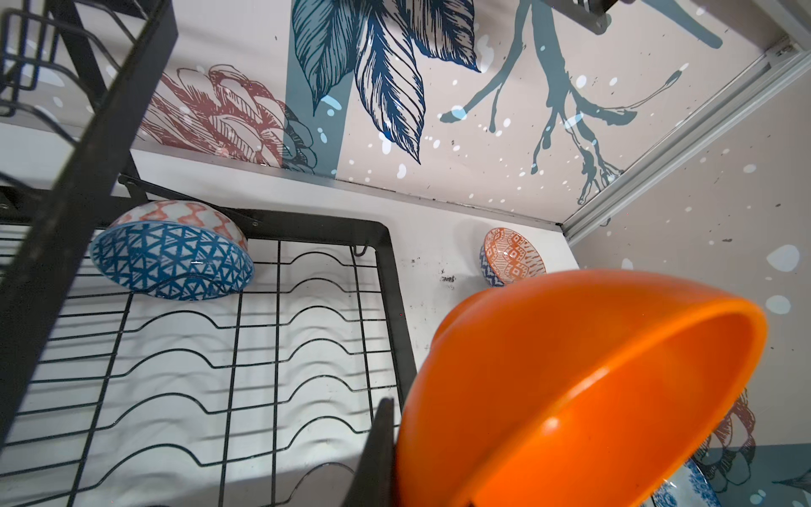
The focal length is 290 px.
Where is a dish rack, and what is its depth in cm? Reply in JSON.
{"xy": [215, 402], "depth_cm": 25.0}
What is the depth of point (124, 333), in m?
0.252
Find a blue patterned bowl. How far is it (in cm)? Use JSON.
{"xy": [173, 250], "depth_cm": 23.3}
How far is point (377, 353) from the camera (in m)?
0.328
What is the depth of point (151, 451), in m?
0.221
